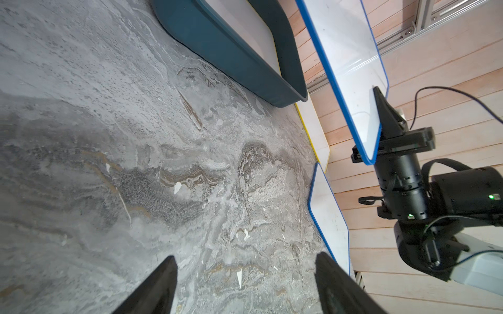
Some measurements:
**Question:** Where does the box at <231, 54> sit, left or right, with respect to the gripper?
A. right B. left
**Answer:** B.

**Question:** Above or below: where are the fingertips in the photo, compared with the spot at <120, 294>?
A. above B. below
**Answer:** A.

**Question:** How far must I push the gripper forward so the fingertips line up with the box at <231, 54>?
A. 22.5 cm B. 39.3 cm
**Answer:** A.

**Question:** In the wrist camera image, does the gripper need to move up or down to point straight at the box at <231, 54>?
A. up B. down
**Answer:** A.

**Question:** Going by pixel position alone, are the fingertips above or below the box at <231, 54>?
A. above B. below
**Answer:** B.

